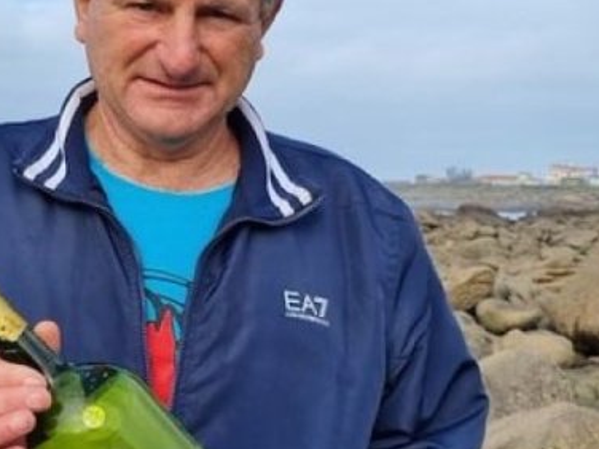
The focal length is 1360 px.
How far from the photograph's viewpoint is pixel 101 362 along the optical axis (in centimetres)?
227

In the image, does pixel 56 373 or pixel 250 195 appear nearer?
pixel 56 373

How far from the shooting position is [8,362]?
2018 mm

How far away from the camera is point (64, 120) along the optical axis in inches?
101

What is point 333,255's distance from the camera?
257cm

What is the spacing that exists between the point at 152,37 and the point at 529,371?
7.15 metres

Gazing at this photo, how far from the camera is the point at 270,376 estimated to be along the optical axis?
241 cm

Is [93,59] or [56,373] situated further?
[93,59]

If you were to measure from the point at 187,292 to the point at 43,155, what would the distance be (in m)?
0.37

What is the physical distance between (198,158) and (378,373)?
54cm

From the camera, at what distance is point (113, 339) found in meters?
2.39

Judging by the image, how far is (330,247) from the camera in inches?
101

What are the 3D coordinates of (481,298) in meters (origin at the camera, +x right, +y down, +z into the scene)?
(2.12, 0.87, 16.21)

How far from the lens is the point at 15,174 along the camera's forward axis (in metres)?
2.47

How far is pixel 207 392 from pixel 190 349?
8 centimetres

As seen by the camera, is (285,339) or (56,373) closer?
(56,373)

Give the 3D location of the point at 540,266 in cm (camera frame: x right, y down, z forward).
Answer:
(395, 71, 2300)

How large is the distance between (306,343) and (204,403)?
0.22m

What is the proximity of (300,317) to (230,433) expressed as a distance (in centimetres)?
25

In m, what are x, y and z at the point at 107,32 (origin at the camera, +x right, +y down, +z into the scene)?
(-0.35, -0.35, 2.48)

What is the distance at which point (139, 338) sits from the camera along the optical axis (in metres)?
2.40
